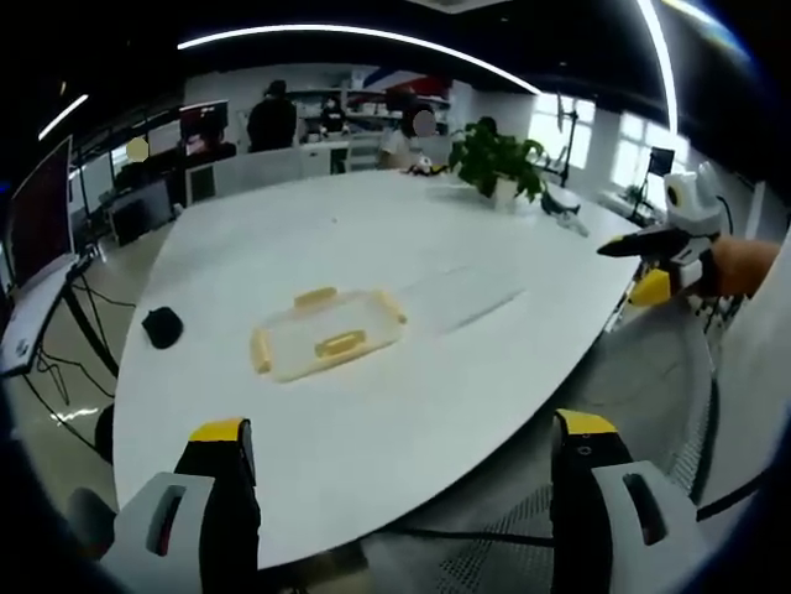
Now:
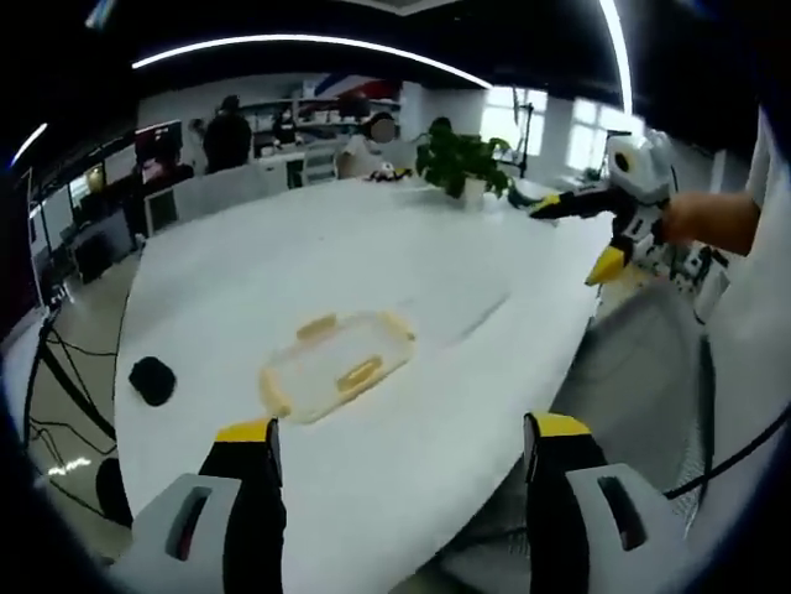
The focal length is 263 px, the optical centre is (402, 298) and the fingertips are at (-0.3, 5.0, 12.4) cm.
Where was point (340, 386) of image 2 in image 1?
[319, 352]
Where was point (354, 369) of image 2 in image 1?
[334, 338]
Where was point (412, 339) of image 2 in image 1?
[402, 322]
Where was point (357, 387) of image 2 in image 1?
[338, 357]
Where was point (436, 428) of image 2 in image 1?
[409, 409]
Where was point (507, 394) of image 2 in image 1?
[496, 389]
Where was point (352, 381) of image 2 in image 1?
[332, 349]
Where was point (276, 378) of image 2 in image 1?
[266, 337]
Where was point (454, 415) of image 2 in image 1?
[431, 399]
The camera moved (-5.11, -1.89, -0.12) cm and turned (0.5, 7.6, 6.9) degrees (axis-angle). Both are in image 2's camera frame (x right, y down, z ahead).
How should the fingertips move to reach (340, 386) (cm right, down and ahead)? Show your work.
Same point in image 1: (319, 352)
Lens distortion: small
With the camera's turn undone = (319, 352) rotated by (-0.5, -7.6, -6.9) degrees = (286, 370)
Parallax in x = 286 − 340 = -54 px
Pixels from centre = 286 − 402 = -116 px
Depth = (focal length × move right − pixels from centre × move ahead) / parallax = (263 × (-5.11) − (-116) × (-0.12)) / (-54) = (-1343.93 − 13.92) / (-54) = -1357.85 / (-54) = 25.1 cm
Right of the camera ≈ -6.3 cm
Down from the camera ≈ 9.0 cm
From the fingertips = (right, down, depth) − fingertips = (-6.3, 9.0, 25.1) − (-0.3, 5.0, 12.4) = (-6.0, 4.0, 12.7) cm
Between the fingers? no
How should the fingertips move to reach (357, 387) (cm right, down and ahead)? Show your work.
Same point in image 1: (338, 357)
Lens distortion: small
With the camera's turn undone = (338, 357) rotated by (-0.5, -7.6, -6.9) degrees = (308, 372)
Parallax in x = 308 − 357 = -49 px
Pixels from centre = 308 − 402 = -94 px
Depth = (focal length × move right − pixels from centre × move ahead) / parallax = (263 × (-5.11) − (-94) × (-0.12)) / (-49) = (-1343.93 − 11.28) / (-49) = -1355.21 / (-49) = 27.7 cm
Right of the camera ≈ -4.9 cm
Down from the camera ≈ 9.9 cm
From the fingertips = (right, down, depth) − fingertips = (-4.9, 9.9, 27.7) − (-0.3, 5.0, 12.4) = (-4.6, 4.9, 15.3) cm
Between the fingers? no
